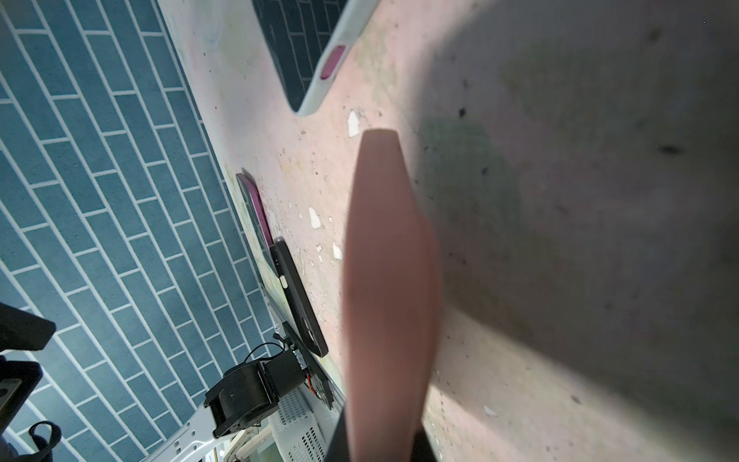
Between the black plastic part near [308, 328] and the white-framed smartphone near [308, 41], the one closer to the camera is the white-framed smartphone.
